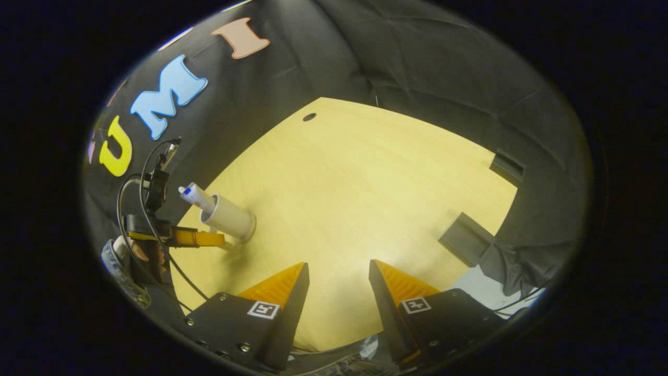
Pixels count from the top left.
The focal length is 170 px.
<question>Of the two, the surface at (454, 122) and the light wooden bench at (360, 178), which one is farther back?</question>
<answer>The more distant is the surface at (454, 122).</answer>
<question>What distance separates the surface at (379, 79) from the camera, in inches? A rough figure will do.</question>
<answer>Looks like 19 in.</answer>
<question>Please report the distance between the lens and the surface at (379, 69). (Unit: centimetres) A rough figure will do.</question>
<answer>Maybe 44 cm.</answer>
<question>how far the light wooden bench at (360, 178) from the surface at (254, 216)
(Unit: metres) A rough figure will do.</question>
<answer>Around 0.23 m, point to point.</answer>
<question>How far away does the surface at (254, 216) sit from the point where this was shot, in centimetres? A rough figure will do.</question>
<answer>It's 32 cm away.</answer>
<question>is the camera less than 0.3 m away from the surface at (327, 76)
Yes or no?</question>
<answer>No.</answer>
